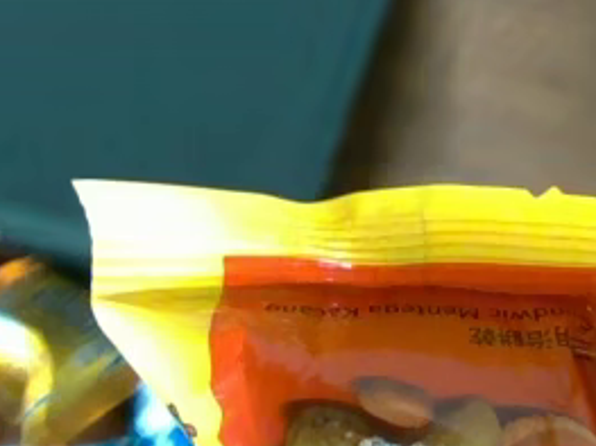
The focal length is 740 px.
Next, the distance between the point at (386, 78) and the point at (569, 35). Measure in inches. Reply in plain English.
approx 2.6 in
What's the distance to the point at (569, 35) from the camera position, in inches? Reply in plain English.
Looks like 9.7 in.
The point at (48, 272): less than 20 in from camera?
yes
Tell me the distance between the camera and the point at (311, 53). Measure in inches. Reply in plain English.
About 8.7 in from the camera.
Give me the depth of the point at (232, 179). Measure in inches. Reply in plain English.
The depth is 8.2 in.
i need the depth for the point at (386, 78)
Measure in inches. Reply in plain English.
The point at (386, 78) sits about 10.4 in away.
Would the point at (62, 408) be more than 20 in from the camera in this shot?
no
Find the depth of the point at (318, 275). Measure in inches. Reply in plain English.
That's 3.8 in.
